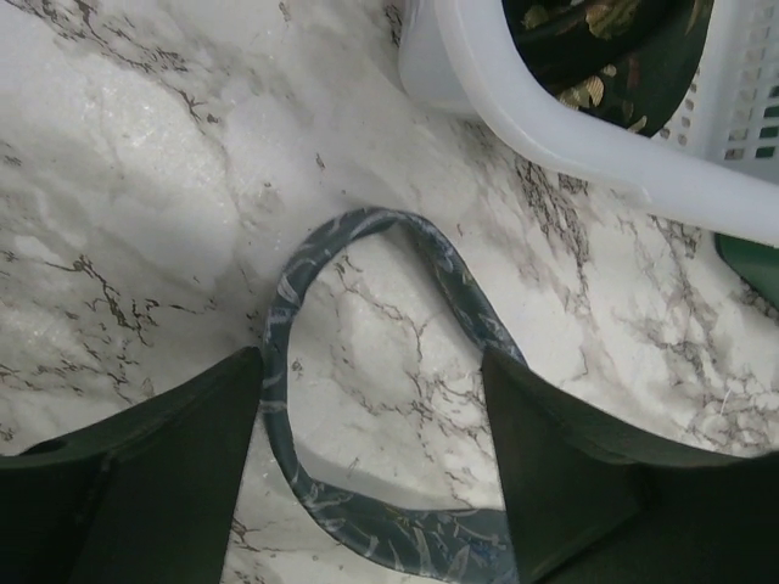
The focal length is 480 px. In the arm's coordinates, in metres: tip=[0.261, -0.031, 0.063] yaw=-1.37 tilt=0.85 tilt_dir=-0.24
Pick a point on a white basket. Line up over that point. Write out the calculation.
White basket: at (707, 173)
Spot straight below the gripper: (321, 329)
Offset right in the image ≈ 0.070 m
Offset up in the image ≈ 0.054 m
Image right, in the arm's axes = (cos(yaw), sin(yaw)) = (cos(-1.37), sin(-1.37)) = (0.199, -0.980)
Image up, in the arm's axes = (-sin(yaw), cos(yaw)) = (0.980, 0.199)
Move = offset right × image right + offset up × image up = 0.070 × (0.199, -0.980) + 0.054 × (0.980, 0.199) = (0.067, -0.058) m
New position = tip + move = (0.261, -0.031) + (0.067, -0.058) = (0.328, -0.089) m
Distance to move = √(0.067² + (-0.058)²) = 0.089 m
Lined up already (within 0.02 m)? 0.089 ≥ 0.02, so no
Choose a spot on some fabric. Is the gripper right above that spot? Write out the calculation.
Fabric: at (617, 60)
Spot straight below the gripper: (321, 329)
Offset right in the image ≈ 0.073 m
Offset up in the image ≈ 0.092 m
Image right, in the arm's axes = (cos(yaw), sin(yaw)) = (cos(-1.37), sin(-1.37)) = (0.199, -0.980)
Image up, in the arm's axes = (-sin(yaw), cos(yaw)) = (0.980, 0.199)
Move = offset right × image right + offset up × image up = 0.073 × (0.199, -0.980) + 0.092 × (0.980, 0.199) = (0.105, -0.053) m
New position = tip + move = (0.261, -0.031) + (0.105, -0.053) = (0.366, -0.084) m
Distance to move = √(0.105² + (-0.053)²) = 0.118 m
Lined up (within 0.02 m)? 0.118 ≥ 0.02, so no
